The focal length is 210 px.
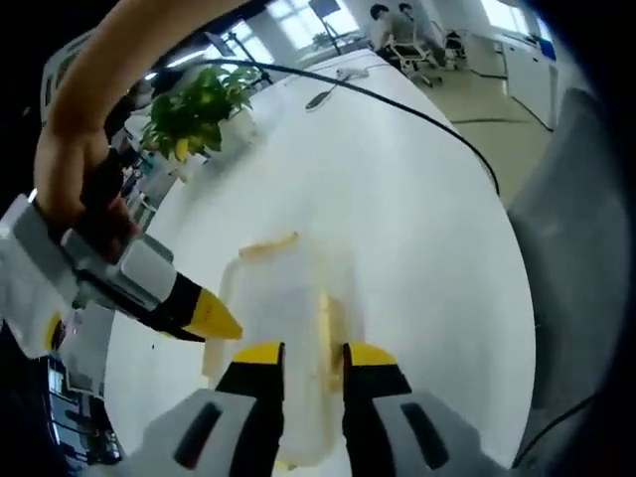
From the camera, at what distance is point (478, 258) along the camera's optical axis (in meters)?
0.153

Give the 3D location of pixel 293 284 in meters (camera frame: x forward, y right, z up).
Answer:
(0.238, -0.025, -0.044)

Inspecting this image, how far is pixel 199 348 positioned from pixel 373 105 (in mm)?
579

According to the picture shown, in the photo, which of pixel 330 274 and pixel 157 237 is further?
pixel 157 237

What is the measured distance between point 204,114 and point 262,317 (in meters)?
0.519

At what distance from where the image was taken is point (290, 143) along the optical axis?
1.438 feet

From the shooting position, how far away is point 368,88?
46.0 cm

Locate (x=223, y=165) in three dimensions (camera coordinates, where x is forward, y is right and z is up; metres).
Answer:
(0.593, -0.296, 0.261)

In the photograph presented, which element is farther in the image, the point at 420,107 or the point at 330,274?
the point at 420,107

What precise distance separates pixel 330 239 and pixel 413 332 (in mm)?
140

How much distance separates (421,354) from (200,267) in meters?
0.371

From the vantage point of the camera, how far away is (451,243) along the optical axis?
0.574ft

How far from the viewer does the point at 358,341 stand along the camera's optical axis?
6.83 inches

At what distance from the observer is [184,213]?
553 mm

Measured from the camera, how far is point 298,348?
0.195 metres

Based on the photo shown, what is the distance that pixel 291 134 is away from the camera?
47.0cm

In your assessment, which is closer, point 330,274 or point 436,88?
point 330,274
